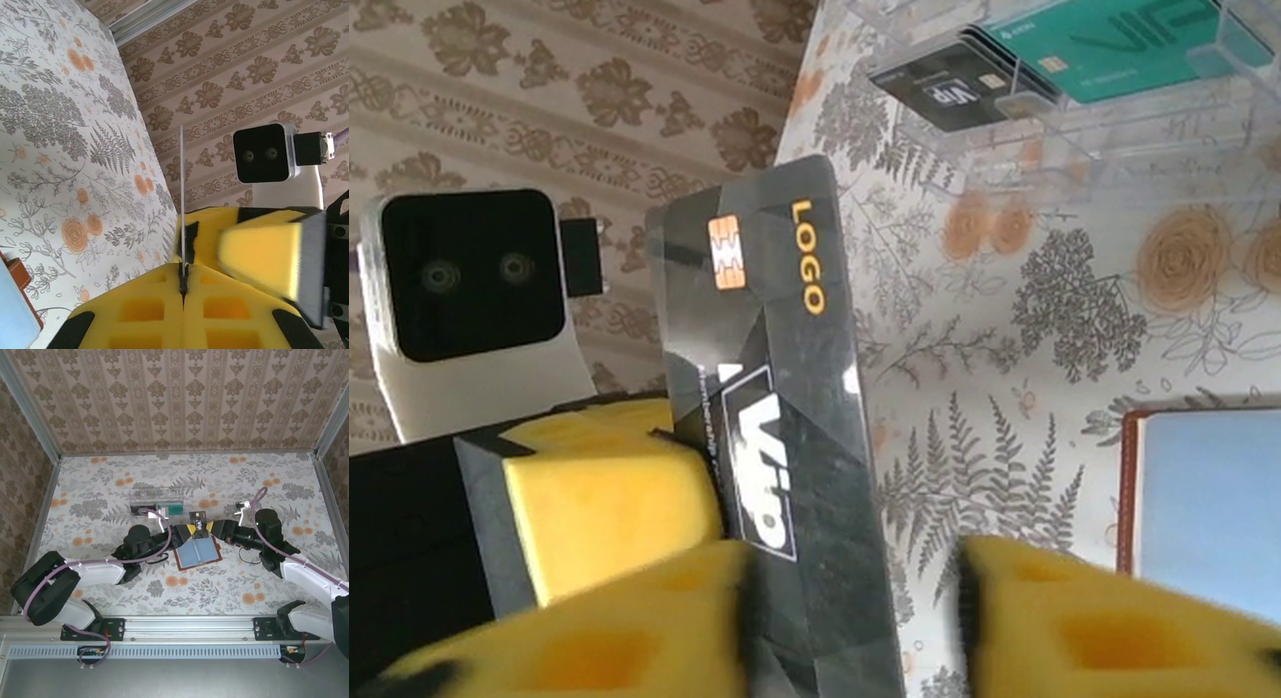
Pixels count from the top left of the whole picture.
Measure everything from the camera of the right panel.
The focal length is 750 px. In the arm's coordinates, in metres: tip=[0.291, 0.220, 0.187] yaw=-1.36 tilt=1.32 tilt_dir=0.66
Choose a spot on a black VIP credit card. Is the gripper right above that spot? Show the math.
Black VIP credit card: pixel (775, 442)
Going straight down, the gripper lands at: (884, 575)
Offset right in the image ≈ -0.011 m
Offset up in the image ≈ 0.020 m
Image right, in the arm's axes = (cos(yaw), sin(yaw)) = (cos(-1.36), sin(-1.36)) = (0.209, -0.978)
Image up, in the arm's axes = (-sin(yaw), cos(yaw)) = (0.978, 0.209)
Move = offset right × image right + offset up × image up = -0.011 × (0.209, -0.978) + 0.020 × (0.978, 0.209) = (0.017, 0.015) m
New position = tip + move = (0.291, 0.220) + (0.017, 0.015) = (0.308, 0.235) m
Length of the move = √(0.017² + 0.015²) = 0.023 m
Lined up (within 0.02 m)? 0.023 ≥ 0.02, so no
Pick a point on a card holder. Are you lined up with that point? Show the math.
Card holder: pixel (1266, 537)
Going straight down, the gripper lands at: (884, 575)
Offset right in the image ≈ -0.043 m (as if seen from straight overhead; perspective puts the point's pixel right of the landing spot)
Offset up in the image ≈ 0.038 m
Image right, in the arm's axes = (cos(yaw), sin(yaw)) = (cos(-1.36), sin(-1.36)) = (0.209, -0.978)
Image up, in the arm's axes = (-sin(yaw), cos(yaw)) = (0.978, 0.209)
Move = offset right × image right + offset up × image up = -0.043 × (0.209, -0.978) + 0.038 × (0.978, 0.209) = (0.028, 0.050) m
New position = tip + move = (0.291, 0.220) + (0.028, 0.050) = (0.319, 0.270) m
Length of the move = √(0.028² + 0.050²) = 0.057 m
Lined up (within 0.02 m)? 0.057 ≥ 0.02, so no
